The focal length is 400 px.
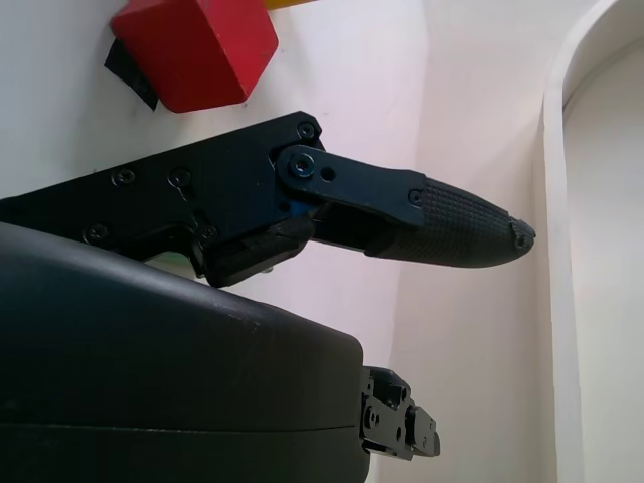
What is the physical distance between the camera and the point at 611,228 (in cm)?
66.6

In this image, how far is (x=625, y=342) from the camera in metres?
0.602

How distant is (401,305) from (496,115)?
0.402 m

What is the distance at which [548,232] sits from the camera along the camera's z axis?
22.46 inches

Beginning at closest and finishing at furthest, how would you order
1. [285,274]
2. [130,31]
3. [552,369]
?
[130,31] → [285,274] → [552,369]

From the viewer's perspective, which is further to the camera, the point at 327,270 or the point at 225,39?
the point at 327,270

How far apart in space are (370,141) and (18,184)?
411mm

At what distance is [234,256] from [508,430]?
0.593 metres

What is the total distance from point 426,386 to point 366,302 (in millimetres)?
193

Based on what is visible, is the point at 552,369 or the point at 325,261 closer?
the point at 325,261

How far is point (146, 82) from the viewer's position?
0.177 meters

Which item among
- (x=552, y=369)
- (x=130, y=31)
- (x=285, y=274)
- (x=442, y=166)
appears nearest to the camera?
(x=130, y=31)

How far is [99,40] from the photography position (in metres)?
0.156

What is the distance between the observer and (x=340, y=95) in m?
0.404

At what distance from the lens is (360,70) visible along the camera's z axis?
459 millimetres

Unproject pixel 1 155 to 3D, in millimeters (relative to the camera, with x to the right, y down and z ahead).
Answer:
(-106, -28, 126)

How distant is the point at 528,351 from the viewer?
0.574 m

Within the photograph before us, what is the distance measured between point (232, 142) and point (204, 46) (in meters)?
0.096

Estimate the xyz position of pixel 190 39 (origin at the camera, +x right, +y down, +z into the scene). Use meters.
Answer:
(-0.056, -0.081, 0.157)

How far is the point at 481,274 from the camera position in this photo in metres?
0.629

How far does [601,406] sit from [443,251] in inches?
25.68

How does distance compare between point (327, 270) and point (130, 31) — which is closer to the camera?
point (130, 31)

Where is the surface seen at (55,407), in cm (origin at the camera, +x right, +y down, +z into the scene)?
(-3.3, 2.0, 4.7)
